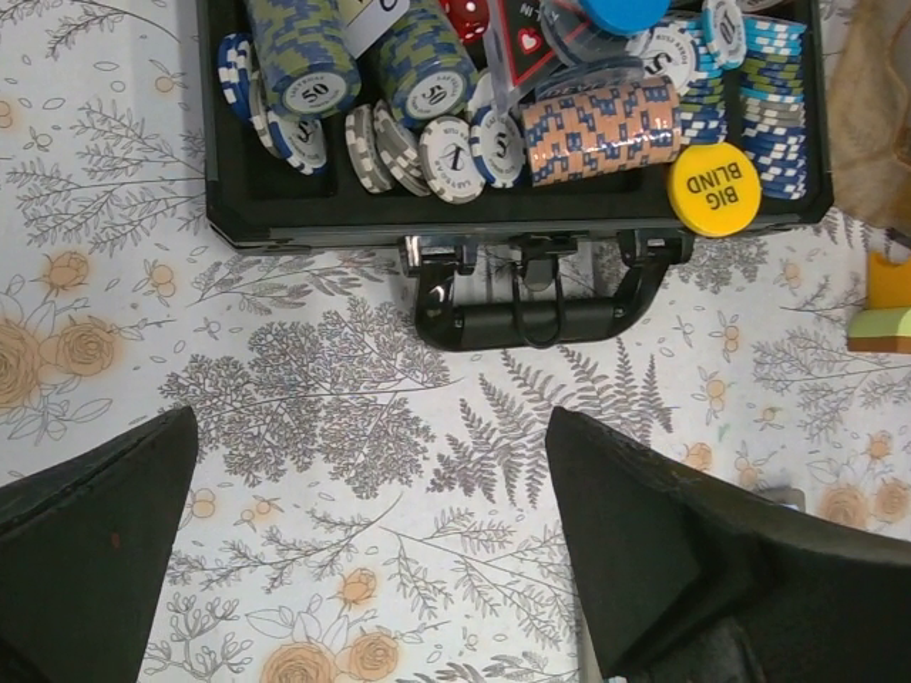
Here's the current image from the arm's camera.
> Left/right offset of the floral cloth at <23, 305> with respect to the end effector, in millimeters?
left: 173
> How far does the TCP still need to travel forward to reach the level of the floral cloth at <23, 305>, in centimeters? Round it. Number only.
12
